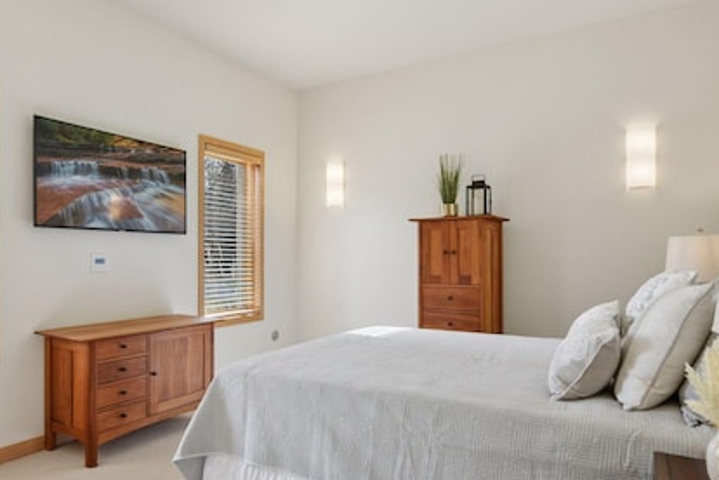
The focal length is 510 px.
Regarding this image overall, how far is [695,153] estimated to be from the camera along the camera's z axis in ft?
12.1

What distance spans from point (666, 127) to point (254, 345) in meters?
3.74

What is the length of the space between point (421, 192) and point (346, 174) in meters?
0.82

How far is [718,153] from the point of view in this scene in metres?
3.64

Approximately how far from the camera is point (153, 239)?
377 centimetres

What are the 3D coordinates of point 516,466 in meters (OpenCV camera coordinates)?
(0.46, 0.67, 1.51)

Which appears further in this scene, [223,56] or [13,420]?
[223,56]

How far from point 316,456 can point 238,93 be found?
362 centimetres

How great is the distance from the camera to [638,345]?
1699mm

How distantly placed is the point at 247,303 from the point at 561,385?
3531mm

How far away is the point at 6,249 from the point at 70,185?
55 cm

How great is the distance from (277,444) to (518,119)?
3321 mm

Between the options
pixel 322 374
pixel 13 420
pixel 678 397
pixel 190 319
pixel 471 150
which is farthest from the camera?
pixel 471 150

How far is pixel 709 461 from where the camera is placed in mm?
1142

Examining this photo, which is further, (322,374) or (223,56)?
(223,56)

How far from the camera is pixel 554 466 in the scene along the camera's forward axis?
4.79 ft

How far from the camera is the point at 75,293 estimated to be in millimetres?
3208

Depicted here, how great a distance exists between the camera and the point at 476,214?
4.07 metres

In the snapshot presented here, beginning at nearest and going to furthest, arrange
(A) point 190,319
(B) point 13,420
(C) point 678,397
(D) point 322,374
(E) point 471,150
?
(C) point 678,397
(D) point 322,374
(B) point 13,420
(A) point 190,319
(E) point 471,150

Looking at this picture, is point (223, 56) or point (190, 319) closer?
point (190, 319)

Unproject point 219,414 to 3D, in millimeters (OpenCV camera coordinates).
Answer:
(-600, 746, 2125)

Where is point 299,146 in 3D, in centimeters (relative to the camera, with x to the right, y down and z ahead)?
(-64, -96, 536)

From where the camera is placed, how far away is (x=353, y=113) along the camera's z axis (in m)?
5.05
